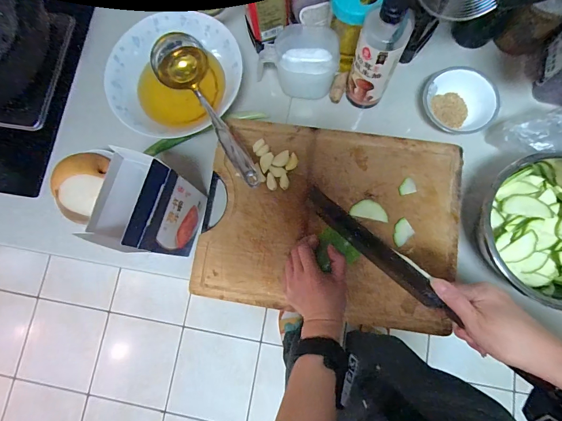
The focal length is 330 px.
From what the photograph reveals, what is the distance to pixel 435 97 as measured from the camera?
0.57 meters

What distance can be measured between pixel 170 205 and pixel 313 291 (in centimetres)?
22.4

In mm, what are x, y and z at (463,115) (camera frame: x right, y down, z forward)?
(319, -166, 570)

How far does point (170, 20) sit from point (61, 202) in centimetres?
35.3

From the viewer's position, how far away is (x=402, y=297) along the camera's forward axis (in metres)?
0.50

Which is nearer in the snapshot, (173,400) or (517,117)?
(517,117)

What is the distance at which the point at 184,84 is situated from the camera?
58.7 cm

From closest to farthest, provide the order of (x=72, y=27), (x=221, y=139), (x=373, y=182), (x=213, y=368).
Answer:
1. (x=221, y=139)
2. (x=373, y=182)
3. (x=72, y=27)
4. (x=213, y=368)

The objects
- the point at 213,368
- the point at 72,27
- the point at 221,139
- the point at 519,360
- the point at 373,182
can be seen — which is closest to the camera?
the point at 519,360

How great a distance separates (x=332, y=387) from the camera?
38.2cm

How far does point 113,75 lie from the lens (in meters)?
0.54

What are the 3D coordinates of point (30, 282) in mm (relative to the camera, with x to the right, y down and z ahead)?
(-1079, 309, 1407)

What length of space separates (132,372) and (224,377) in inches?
15.30

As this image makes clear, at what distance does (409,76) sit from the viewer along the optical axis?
0.62 m

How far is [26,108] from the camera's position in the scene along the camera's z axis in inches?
23.69

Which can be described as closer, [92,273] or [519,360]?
[519,360]

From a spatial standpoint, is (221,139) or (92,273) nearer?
(221,139)

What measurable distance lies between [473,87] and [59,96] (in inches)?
29.42

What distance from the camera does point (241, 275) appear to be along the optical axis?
0.52 m

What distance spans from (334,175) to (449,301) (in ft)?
0.87

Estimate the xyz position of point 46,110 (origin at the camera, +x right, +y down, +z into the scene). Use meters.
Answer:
(-0.431, -0.184, 0.600)

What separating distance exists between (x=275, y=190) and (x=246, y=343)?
95.2cm

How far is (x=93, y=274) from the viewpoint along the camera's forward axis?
1.37 meters
